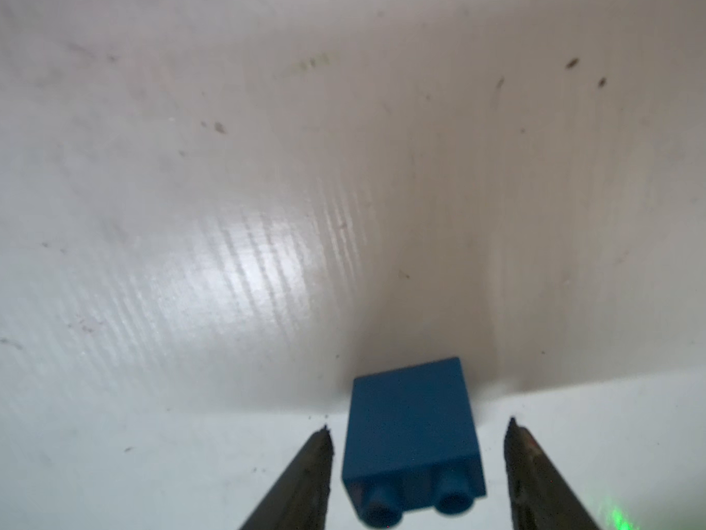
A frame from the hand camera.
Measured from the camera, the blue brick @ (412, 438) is 3.3 in away.
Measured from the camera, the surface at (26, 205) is 3.5 in away.
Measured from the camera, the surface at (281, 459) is 4.8 in away.
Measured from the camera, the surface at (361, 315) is 3.8 in away.
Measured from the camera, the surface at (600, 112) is 2.8 in away.
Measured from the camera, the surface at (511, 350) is 3.9 in away.
